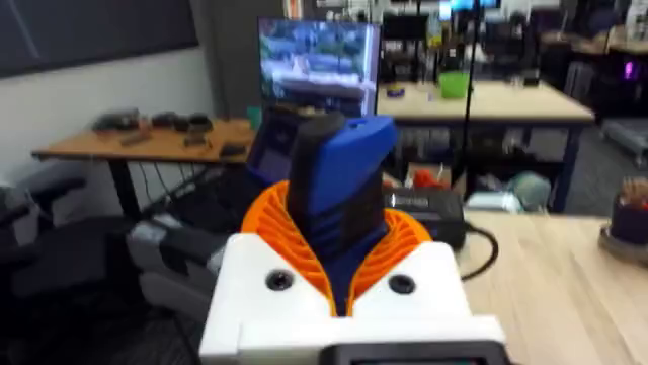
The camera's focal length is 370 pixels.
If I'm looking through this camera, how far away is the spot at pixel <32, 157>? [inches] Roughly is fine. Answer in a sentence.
In camera coordinates, the spot at pixel <32, 157> has a depth of 74 in.
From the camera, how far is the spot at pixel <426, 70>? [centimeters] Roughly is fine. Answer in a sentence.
The spot at pixel <426, 70> lies at roughly 526 cm from the camera.
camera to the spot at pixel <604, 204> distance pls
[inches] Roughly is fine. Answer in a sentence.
The distance from the camera to the spot at pixel <604, 204> is 102 in.
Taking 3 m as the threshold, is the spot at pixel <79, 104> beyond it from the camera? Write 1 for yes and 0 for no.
0
